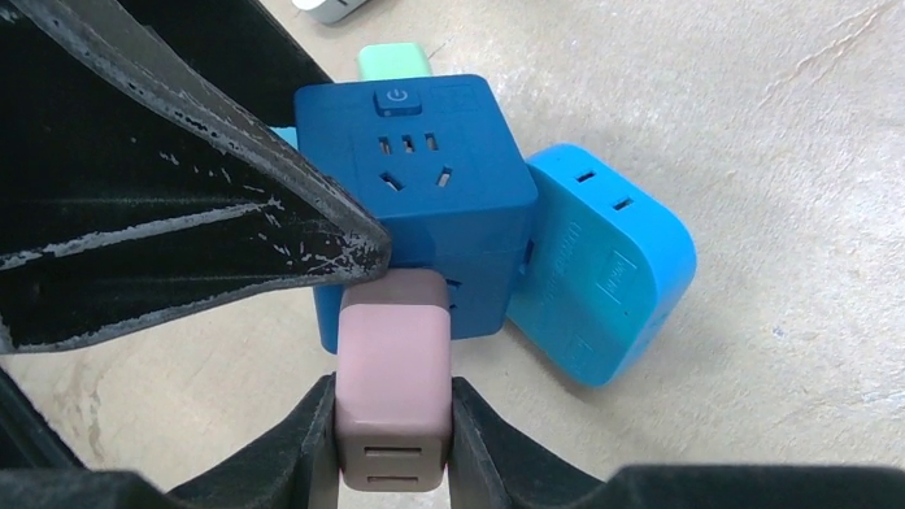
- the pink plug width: 2.5 cm
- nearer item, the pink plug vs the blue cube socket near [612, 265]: the pink plug
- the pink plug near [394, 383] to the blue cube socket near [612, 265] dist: 6.5 cm
